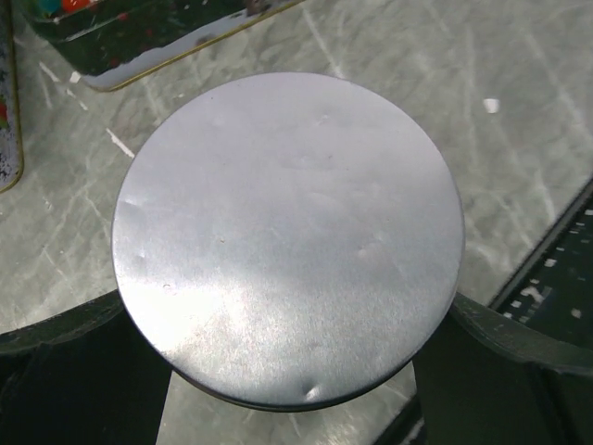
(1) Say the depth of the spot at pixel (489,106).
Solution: 23.6 centimeters
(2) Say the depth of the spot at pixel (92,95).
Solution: 23.0 centimeters
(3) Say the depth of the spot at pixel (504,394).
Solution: 6.9 centimeters
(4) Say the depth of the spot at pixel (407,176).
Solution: 9.5 centimeters
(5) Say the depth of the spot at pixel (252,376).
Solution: 7.9 centimeters
